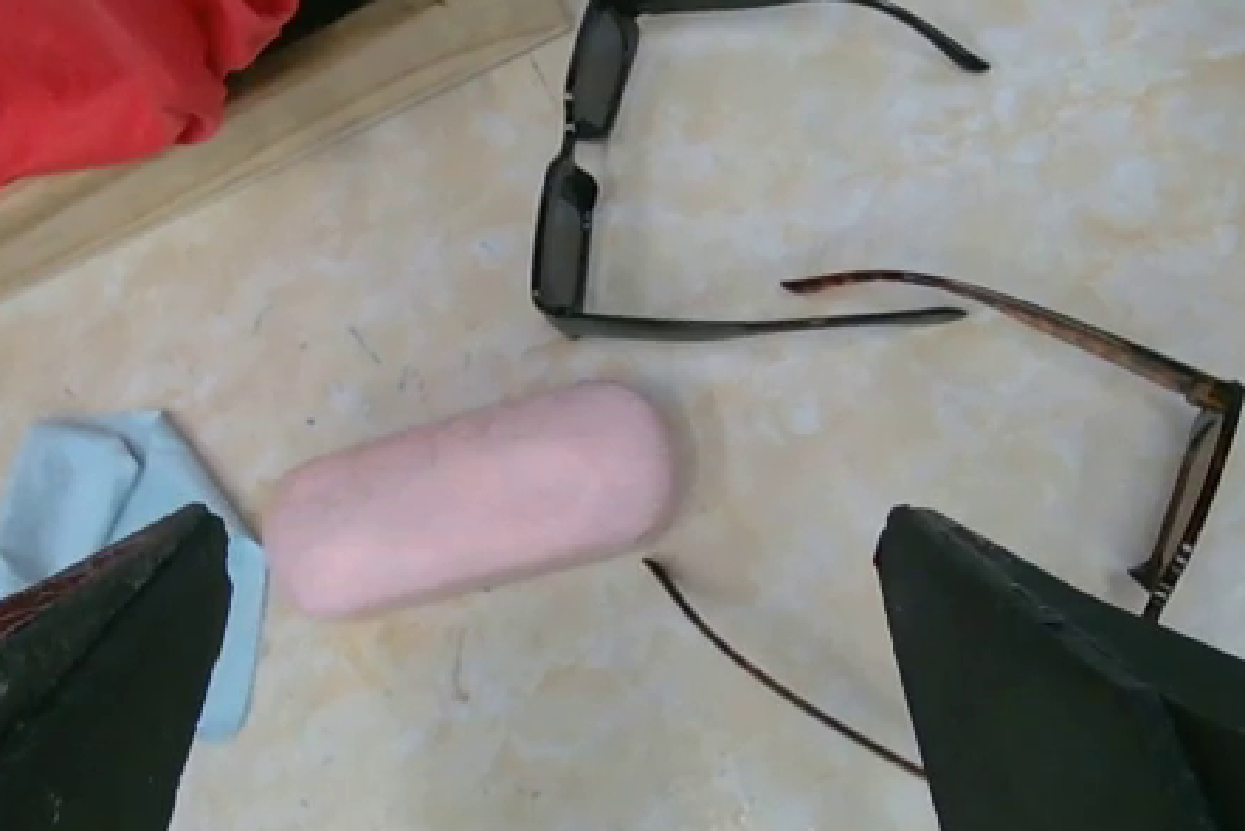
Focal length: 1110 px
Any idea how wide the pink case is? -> Approximately 0.060 metres.
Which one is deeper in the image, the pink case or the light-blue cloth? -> The light-blue cloth.
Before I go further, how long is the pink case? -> Approximately 0.156 metres.
